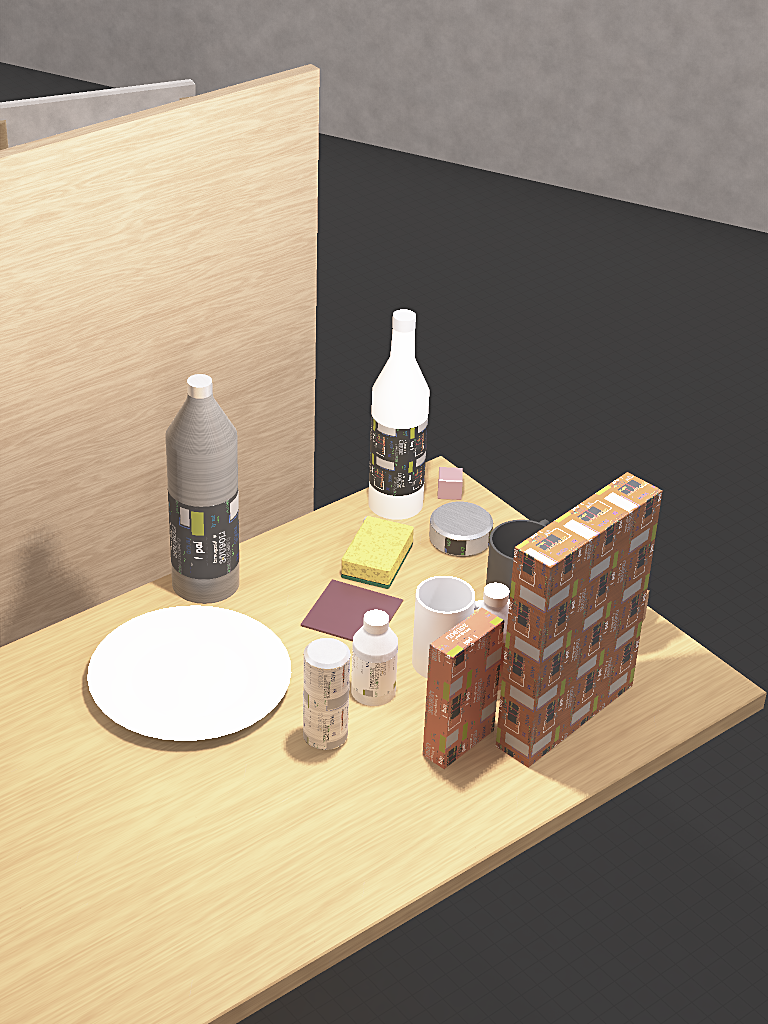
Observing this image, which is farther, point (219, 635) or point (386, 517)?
point (386, 517)

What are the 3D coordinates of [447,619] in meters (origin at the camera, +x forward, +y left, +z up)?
(2.190, -0.076, -0.128)

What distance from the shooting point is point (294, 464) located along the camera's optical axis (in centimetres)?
293.1

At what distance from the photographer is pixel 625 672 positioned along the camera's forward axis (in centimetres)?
222.0

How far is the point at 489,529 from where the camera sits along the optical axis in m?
2.447

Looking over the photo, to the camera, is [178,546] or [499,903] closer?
[178,546]

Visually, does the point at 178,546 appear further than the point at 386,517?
No

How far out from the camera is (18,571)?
2.667 metres

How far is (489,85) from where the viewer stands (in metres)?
5.174

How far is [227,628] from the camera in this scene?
90.49 inches

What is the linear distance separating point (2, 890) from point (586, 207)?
3577 millimetres

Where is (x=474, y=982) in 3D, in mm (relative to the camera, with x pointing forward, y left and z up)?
(2960, -146, -760)

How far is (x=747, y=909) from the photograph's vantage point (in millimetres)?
3103

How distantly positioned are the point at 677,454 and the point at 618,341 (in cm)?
49.7

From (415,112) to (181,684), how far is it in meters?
3.401

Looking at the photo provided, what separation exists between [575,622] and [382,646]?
243 mm

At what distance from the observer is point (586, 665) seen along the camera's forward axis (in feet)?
6.985

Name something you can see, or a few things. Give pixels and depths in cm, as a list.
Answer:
- box (462, 687): 207.2 cm
